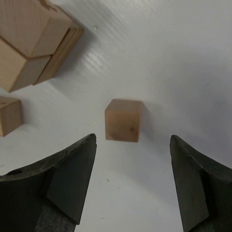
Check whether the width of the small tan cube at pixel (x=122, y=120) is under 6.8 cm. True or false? true
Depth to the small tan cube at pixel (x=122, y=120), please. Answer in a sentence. The z-distance from the camera to the small tan cube at pixel (x=122, y=120) is 16.1 cm.
